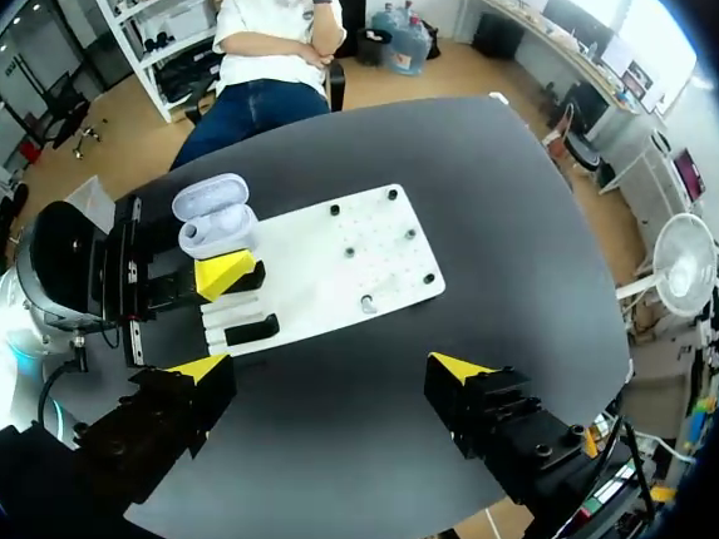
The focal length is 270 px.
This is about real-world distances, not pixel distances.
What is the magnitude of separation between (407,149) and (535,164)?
268mm

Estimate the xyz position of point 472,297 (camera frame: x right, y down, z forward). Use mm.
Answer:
(146, 36, 320)

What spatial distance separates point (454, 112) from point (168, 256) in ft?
1.827

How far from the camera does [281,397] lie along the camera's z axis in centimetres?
27.3

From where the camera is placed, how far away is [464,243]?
34.1cm

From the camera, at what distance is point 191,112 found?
0.672 m

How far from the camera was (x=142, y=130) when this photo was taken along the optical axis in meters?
1.359

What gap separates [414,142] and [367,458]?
1.499 feet

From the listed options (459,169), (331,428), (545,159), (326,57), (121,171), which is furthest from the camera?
(121,171)

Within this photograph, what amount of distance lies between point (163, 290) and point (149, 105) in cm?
261.3

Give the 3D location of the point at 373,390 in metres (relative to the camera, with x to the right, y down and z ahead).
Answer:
(0.017, 0.138, 0.282)

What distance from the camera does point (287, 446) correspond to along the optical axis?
255mm

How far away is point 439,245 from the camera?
338 millimetres

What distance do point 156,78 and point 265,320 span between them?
6.640 ft

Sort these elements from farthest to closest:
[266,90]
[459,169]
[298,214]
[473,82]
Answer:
[473,82] > [266,90] > [459,169] > [298,214]

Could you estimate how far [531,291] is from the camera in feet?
1.073

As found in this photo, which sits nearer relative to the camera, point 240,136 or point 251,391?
point 251,391

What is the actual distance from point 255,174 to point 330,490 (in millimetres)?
449

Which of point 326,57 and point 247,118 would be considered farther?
point 326,57

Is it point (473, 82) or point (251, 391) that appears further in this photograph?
point (473, 82)

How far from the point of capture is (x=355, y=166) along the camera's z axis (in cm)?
36.9

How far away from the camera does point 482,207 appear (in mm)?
361

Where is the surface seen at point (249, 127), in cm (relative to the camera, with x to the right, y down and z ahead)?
(-32.7, -43.4, 67.2)
